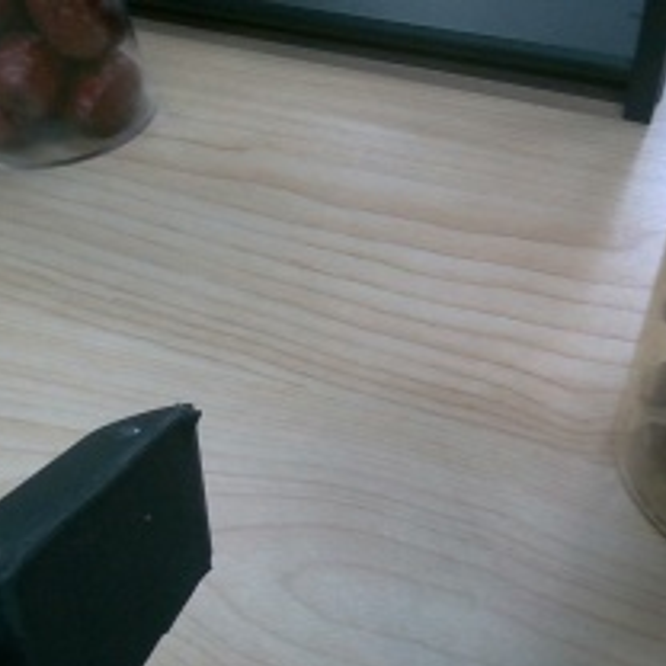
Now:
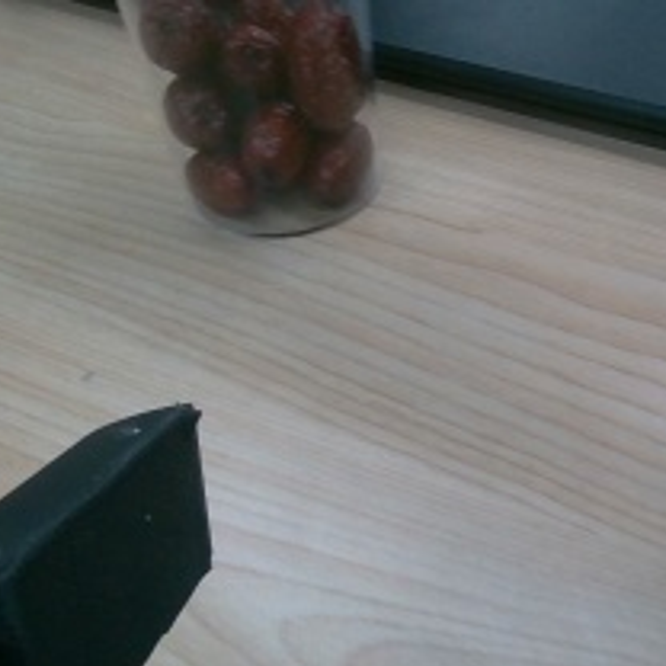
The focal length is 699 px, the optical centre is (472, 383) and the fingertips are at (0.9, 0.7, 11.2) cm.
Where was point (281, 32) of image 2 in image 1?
out of view
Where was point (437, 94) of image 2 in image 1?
[206, 30]
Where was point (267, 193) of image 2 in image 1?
[34, 126]
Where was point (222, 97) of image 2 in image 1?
out of view
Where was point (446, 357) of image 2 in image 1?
[193, 256]
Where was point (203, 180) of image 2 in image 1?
out of view
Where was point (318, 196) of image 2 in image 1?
[83, 126]
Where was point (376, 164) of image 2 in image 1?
[146, 97]
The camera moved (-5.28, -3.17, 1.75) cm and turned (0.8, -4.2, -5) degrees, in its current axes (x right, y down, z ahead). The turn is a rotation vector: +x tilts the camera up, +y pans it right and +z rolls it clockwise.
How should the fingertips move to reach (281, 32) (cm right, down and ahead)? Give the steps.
Match in image 1: out of view, so can't triangulate
Depth ~ 18.0 cm
Right of the camera = (x - centre x) * depth / focal length = (281 - 472) * 18.0 / 699 = -4.9 cm
Down from the camera = (y - centre y) * depth / focal length = (32 - 383) * 18.0 / 699 = -9.0 cm
From the fingertips = (right, down, depth) - fingertips = (-4.9, -9.0, 18.0) - (0.9, 0.7, 11.2) = (-5.8, -9.7, 6.8) cm
If I closed now, would that point be between the fingertips? no
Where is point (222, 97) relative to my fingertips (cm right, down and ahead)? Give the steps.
Match in image 1: out of view, so can't triangulate
Depth ~ 18.8 cm
Right of the camera = (x - centre x) * depth / focal length = (222 - 472) * 18.8 / 699 = -6.7 cm
Down from the camera = (y - centre y) * depth / focal length = (97 - 383) * 18.8 / 699 = -7.7 cm
From the fingertips = (right, down, depth) - fingertips = (-6.7, -7.7, 18.8) - (0.9, 0.7, 11.2) = (-7.6, -8.4, 7.6) cm
If I closed now, would that point be between the fingertips? no
